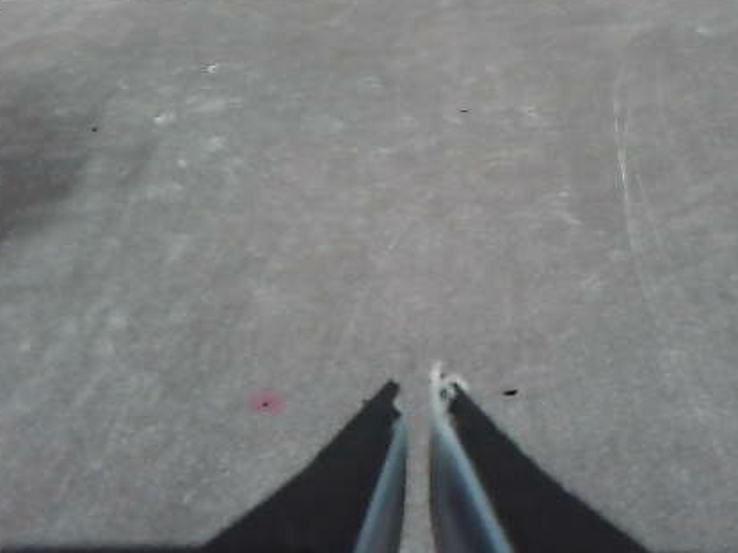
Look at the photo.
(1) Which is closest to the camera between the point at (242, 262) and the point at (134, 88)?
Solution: The point at (242, 262).
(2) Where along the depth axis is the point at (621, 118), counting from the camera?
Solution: 46.4 cm.
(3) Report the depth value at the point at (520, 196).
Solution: 40.1 cm.
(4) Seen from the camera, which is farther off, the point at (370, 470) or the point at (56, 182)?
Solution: The point at (56, 182).
